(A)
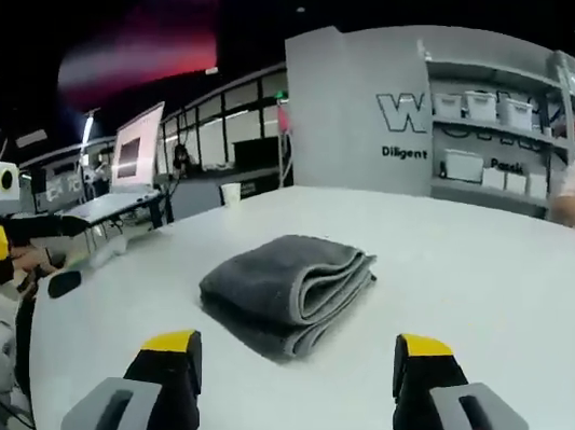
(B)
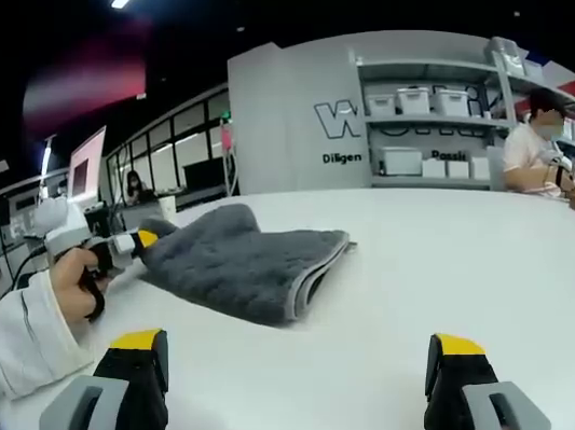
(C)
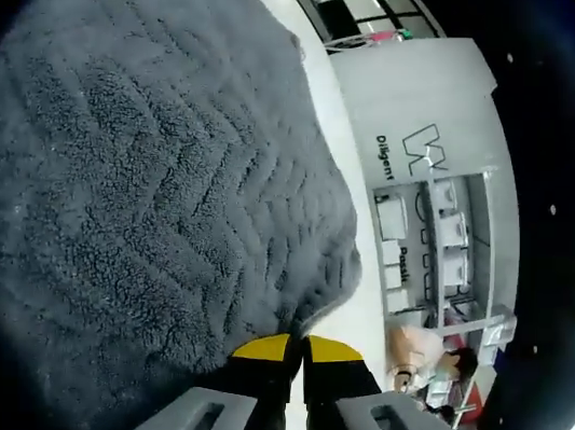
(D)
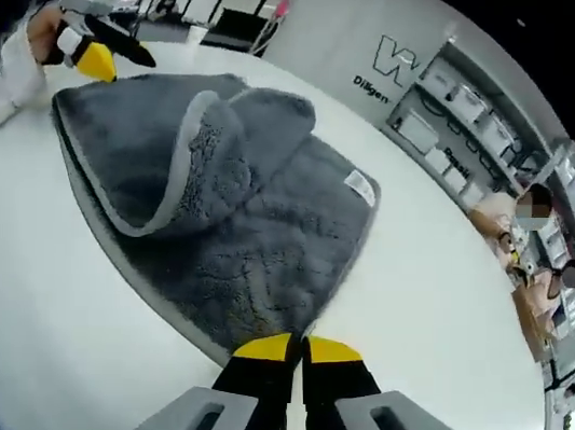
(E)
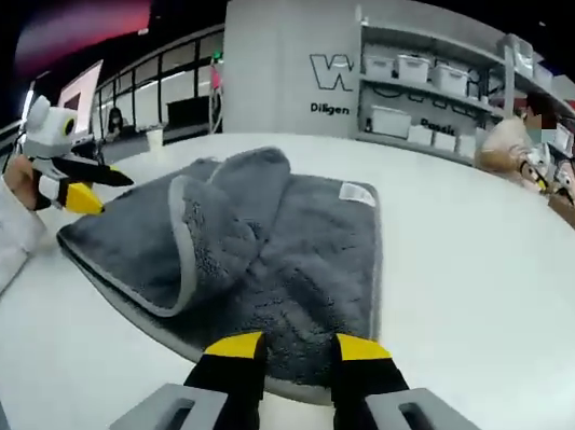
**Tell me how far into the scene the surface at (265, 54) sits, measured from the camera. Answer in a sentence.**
That's 2.290 metres.

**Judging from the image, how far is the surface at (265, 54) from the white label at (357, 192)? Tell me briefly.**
About 2.804 metres.

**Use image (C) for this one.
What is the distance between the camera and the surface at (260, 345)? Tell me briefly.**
Maybe 0.086 metres.

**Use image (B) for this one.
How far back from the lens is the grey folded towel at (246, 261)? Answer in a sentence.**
The depth is 0.256 metres.

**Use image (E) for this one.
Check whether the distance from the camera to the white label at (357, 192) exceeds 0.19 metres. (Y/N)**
Y.

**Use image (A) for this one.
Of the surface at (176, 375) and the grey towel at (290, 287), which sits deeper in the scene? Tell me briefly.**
the grey towel at (290, 287)

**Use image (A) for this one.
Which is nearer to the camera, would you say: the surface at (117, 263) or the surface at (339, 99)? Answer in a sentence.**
The surface at (117, 263) is closer to the camera.

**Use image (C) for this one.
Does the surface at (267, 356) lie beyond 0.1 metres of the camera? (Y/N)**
N.

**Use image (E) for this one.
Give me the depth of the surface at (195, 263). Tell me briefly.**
0.098 metres, roughly.

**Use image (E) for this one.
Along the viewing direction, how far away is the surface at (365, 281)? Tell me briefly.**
0.157 metres from the camera.

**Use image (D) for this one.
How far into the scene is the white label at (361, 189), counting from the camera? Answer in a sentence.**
The camera is 0.287 metres from the white label at (361, 189).

